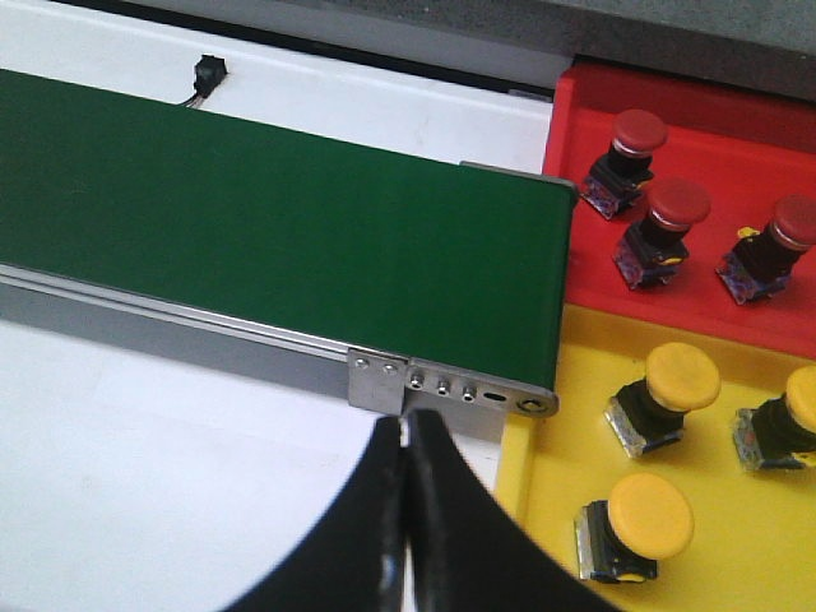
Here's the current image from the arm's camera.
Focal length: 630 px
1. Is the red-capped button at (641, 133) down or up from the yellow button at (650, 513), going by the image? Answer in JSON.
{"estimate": "up"}
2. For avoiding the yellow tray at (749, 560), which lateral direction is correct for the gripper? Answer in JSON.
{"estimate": "left"}
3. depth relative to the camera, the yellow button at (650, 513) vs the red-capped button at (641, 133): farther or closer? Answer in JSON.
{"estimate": "closer"}
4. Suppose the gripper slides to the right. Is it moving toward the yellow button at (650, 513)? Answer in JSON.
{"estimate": true}
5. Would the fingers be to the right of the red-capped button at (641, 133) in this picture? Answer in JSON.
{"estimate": false}
